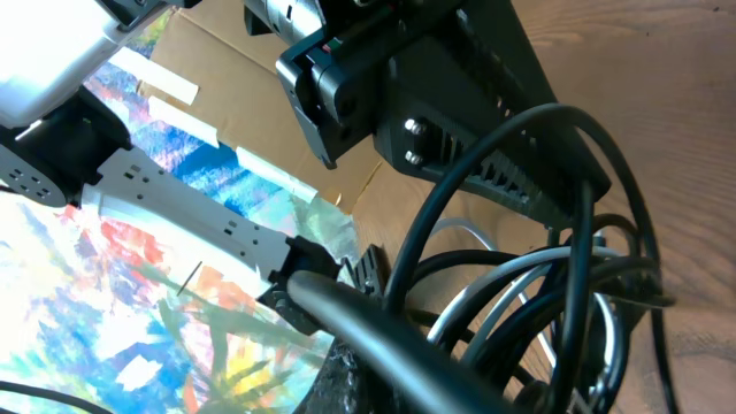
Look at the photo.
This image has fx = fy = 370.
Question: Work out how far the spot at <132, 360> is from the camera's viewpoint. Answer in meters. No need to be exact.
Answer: 1.02 m

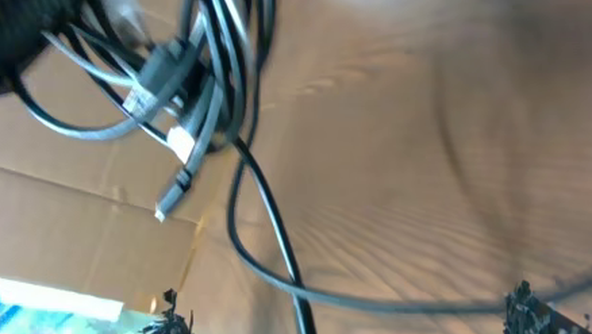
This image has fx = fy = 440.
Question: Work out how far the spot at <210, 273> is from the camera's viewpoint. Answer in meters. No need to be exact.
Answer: 0.75 m

